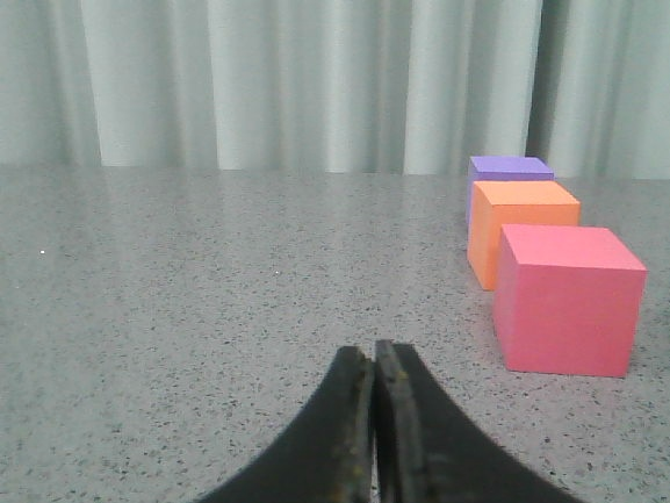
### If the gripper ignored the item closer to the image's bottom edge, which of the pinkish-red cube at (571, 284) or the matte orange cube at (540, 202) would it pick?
the matte orange cube

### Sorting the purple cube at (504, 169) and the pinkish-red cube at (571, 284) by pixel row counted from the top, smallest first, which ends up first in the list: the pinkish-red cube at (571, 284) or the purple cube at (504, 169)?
the purple cube

